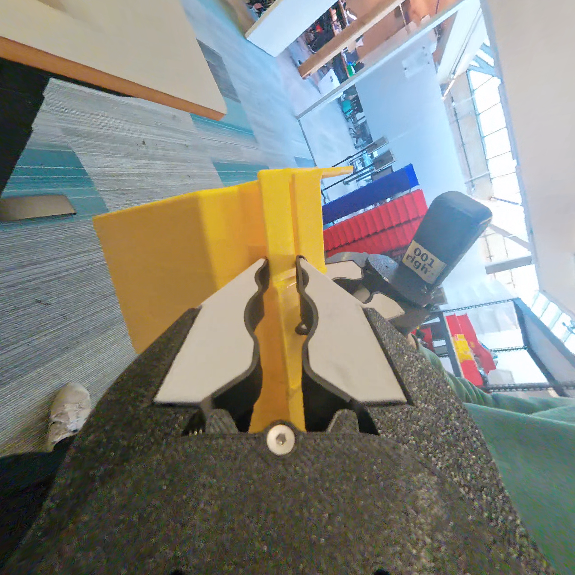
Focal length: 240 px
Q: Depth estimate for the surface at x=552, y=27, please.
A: 2.55 metres
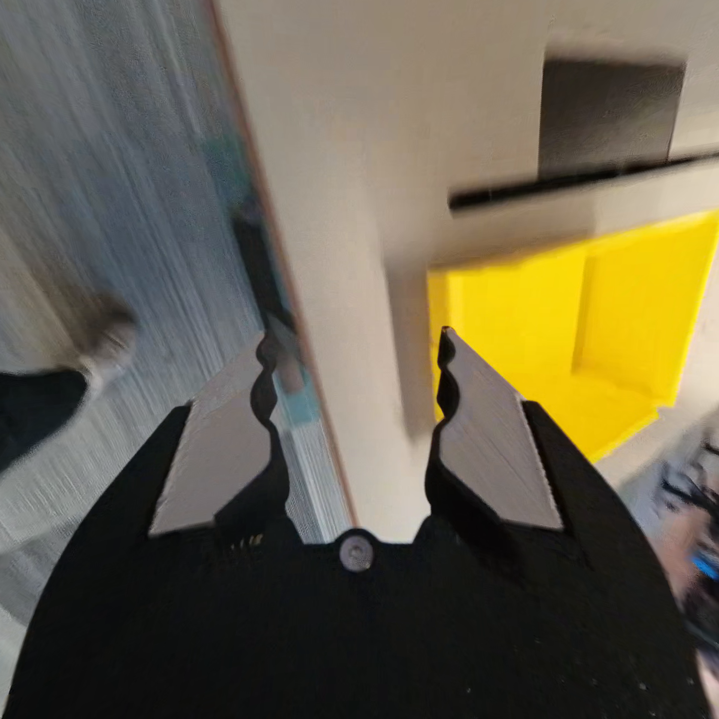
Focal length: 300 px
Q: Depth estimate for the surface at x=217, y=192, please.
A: 0.84 metres
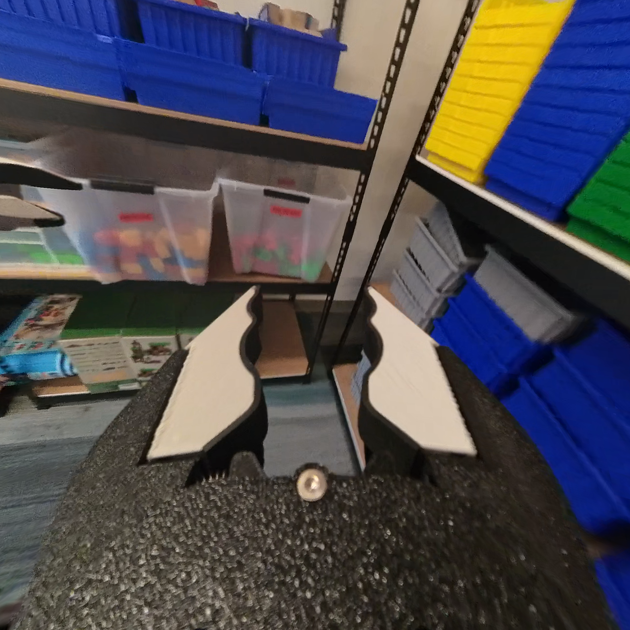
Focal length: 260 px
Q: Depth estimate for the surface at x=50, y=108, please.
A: 0.55 metres
